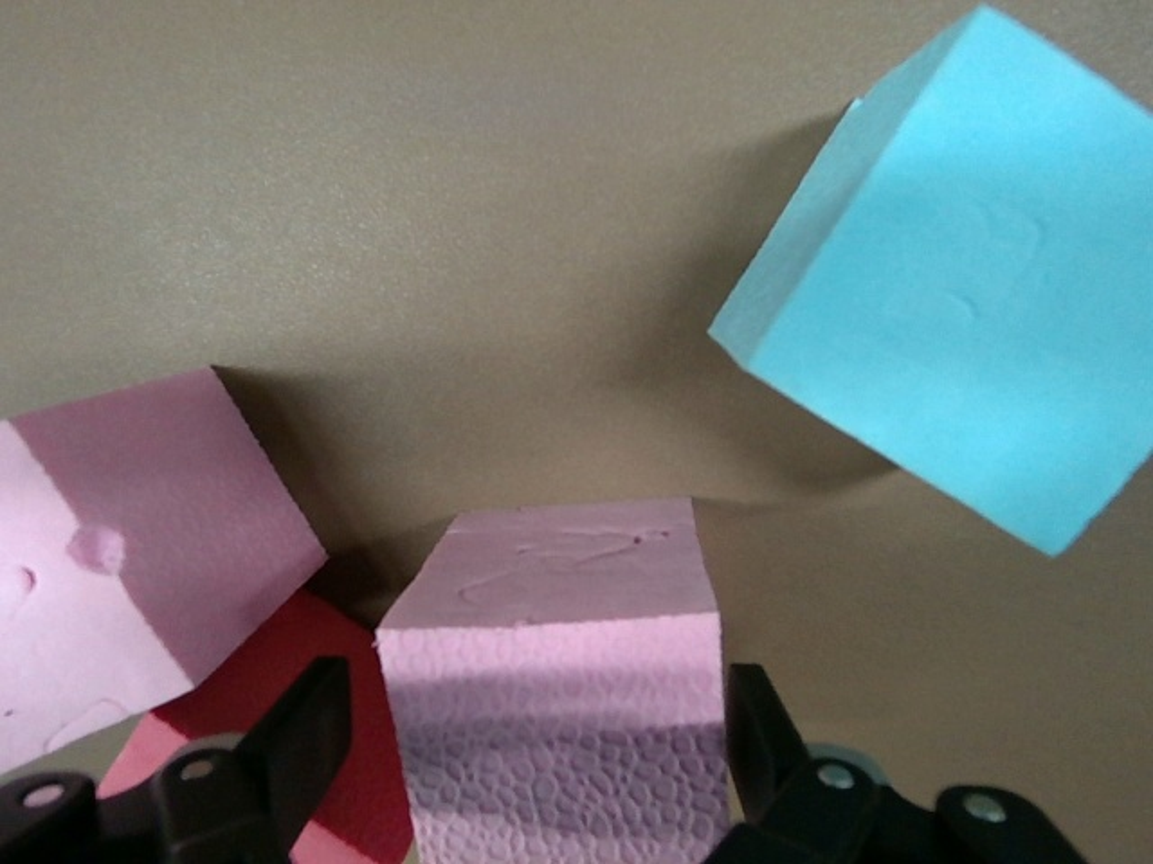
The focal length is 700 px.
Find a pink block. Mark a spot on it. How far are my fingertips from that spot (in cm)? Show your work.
Where the fingertips would meet: pixel (538, 703), depth ≈ 16.4 cm
Pink block: pixel (561, 684), depth ≈ 12.1 cm
Ahead = object depth - fingertip depth = 12.1 - 16.4 = -4.3 cm
Right of the fingertips ≈ 0.7 cm
Down from the fingertips ≈ -2.0 cm
Straight-line distance = √(ahead² + right² + down²) = √((-4.3)² + 0.7² + (-2.0)²) = 4.8 cm
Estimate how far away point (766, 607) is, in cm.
18.2
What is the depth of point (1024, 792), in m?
0.19
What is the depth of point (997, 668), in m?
0.18
